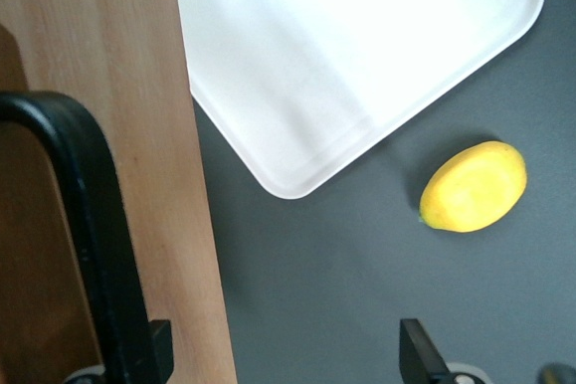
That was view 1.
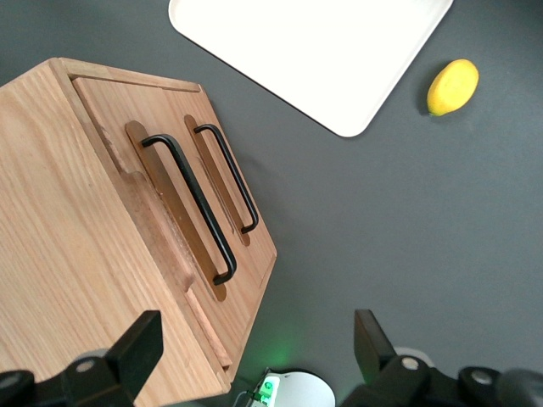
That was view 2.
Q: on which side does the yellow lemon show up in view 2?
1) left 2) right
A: 2)
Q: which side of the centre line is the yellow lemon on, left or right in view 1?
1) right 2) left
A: 1)
